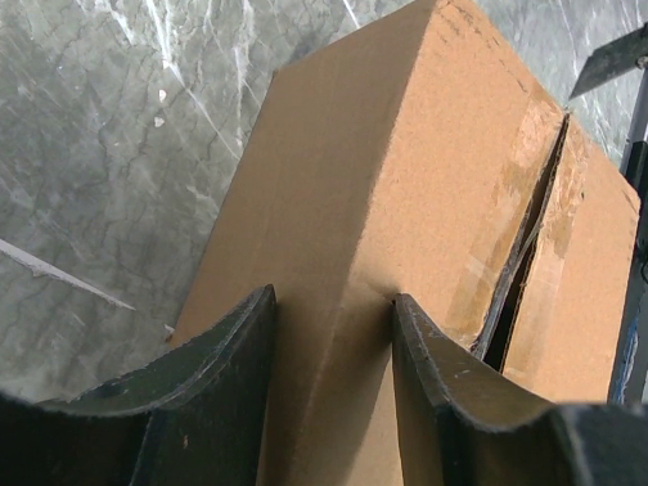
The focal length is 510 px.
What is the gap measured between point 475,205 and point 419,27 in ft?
0.193

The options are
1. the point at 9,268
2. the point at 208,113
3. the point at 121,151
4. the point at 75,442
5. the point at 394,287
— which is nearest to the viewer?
the point at 75,442

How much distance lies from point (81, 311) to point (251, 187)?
0.078 metres

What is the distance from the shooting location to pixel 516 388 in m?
0.078

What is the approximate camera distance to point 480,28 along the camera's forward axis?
0.163m

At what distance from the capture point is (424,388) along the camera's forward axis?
79 millimetres

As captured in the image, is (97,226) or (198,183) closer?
(97,226)

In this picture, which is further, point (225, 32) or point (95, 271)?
point (225, 32)

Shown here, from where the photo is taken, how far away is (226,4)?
223mm

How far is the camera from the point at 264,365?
4.91 inches

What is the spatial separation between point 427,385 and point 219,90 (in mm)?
177

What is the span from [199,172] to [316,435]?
0.422 feet

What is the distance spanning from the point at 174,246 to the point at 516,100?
14.3 cm

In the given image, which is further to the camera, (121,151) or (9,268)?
(121,151)

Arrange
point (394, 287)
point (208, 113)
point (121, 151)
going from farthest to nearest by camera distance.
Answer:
point (208, 113), point (121, 151), point (394, 287)

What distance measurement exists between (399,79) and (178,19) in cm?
11.1

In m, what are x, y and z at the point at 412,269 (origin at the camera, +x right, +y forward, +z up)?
(0.026, 0.147, -0.008)

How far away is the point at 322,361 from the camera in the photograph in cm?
12.8

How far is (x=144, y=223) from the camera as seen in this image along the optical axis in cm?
20.2

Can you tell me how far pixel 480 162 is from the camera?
0.165m

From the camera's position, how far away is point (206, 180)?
0.713ft

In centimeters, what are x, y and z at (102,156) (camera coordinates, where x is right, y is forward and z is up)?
(-8.3, 19.3, 3.2)

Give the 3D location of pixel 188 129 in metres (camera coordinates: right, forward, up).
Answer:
(-0.056, 0.213, 0.047)
